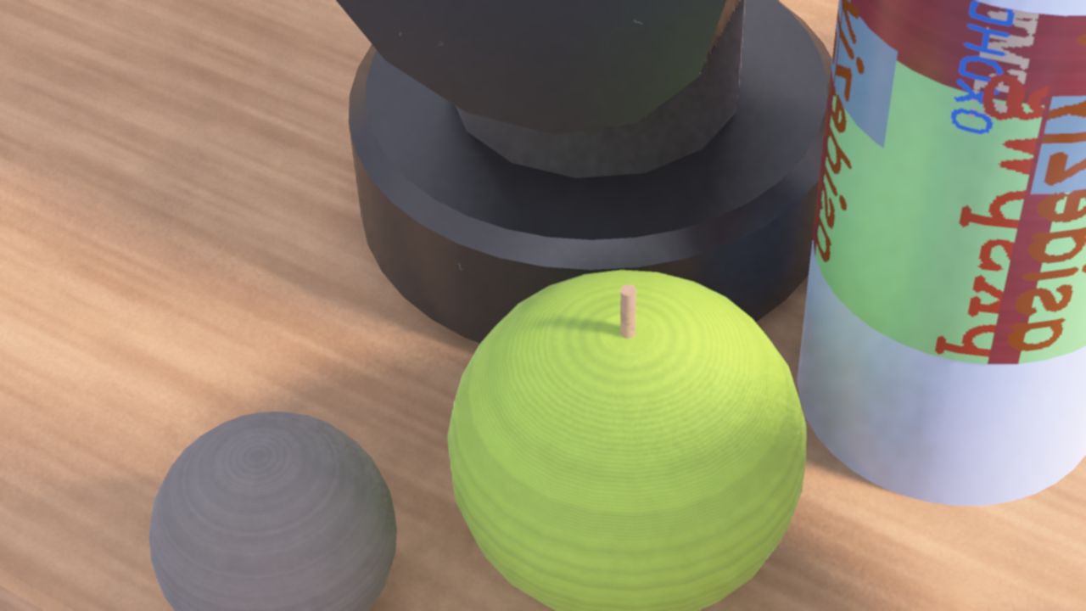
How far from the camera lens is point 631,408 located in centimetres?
29.2

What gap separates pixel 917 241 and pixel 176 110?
20.2cm

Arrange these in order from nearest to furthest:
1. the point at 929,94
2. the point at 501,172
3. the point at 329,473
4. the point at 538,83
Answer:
the point at 929,94 < the point at 329,473 < the point at 538,83 < the point at 501,172

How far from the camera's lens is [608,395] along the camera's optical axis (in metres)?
0.29

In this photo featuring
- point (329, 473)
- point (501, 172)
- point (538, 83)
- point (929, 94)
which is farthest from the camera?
point (501, 172)

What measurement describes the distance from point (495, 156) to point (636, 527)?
102mm

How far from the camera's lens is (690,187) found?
14.10 inches

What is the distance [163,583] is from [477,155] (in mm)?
109

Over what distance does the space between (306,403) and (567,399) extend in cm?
9.0

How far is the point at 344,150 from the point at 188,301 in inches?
2.23

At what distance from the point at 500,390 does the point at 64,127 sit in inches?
6.93

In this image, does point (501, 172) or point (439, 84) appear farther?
point (501, 172)

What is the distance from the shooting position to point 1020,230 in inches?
11.56

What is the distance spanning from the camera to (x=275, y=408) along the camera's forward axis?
0.37 meters

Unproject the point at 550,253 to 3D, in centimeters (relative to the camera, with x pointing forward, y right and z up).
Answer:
(34.9, 0.1, 1.0)

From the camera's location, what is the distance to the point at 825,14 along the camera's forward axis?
17.84 inches

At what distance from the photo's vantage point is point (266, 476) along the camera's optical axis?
0.987 feet

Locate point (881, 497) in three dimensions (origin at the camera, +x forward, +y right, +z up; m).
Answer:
(0.348, 0.065, -0.037)

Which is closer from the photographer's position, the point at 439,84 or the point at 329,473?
the point at 329,473

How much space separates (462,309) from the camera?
0.37 metres

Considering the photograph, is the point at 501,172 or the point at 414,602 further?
the point at 501,172

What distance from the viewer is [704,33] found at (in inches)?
12.06

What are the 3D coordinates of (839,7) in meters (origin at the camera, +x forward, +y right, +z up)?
(0.300, 0.049, 0.049)
